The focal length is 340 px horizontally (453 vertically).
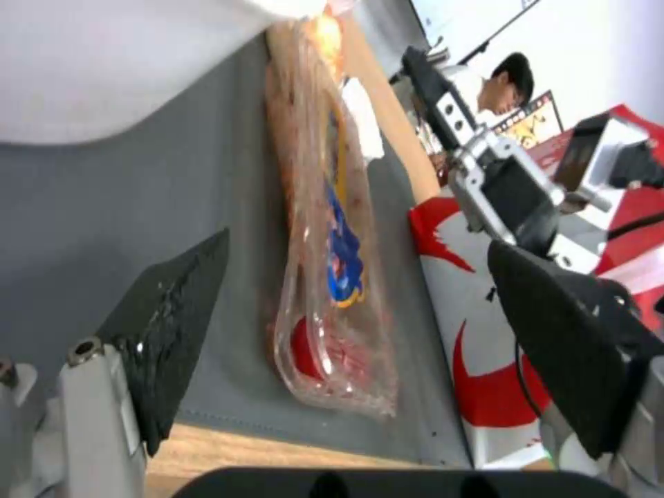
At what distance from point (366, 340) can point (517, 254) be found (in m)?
0.11

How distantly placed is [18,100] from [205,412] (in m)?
0.10

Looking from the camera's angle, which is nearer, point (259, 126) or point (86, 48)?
point (86, 48)

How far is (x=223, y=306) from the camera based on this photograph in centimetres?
16.5

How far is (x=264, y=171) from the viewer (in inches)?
9.07

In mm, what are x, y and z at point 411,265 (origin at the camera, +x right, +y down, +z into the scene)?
(107, 15, 450)

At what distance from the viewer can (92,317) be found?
0.379 ft

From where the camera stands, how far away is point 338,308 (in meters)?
0.18

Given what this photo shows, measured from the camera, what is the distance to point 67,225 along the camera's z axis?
0.12 meters

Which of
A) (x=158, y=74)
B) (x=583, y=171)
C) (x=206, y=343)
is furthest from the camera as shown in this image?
(x=583, y=171)

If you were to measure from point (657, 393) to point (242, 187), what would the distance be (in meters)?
0.19

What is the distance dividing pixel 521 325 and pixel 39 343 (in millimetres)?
150

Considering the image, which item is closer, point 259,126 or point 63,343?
point 63,343

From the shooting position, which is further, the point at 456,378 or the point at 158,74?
the point at 456,378

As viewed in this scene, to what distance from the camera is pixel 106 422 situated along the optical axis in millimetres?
61

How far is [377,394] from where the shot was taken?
7.39 inches

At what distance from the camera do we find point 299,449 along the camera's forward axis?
0.18m

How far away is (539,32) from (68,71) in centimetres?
358.1

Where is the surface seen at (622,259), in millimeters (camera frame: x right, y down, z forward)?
(261, 6, 298)

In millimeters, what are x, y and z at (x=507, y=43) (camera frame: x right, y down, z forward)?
(1540, -1362, 2917)

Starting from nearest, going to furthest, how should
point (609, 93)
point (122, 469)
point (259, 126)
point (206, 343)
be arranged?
point (122, 469) → point (206, 343) → point (259, 126) → point (609, 93)

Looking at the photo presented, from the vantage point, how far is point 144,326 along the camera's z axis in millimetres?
77

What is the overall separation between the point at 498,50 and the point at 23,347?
352.7 cm
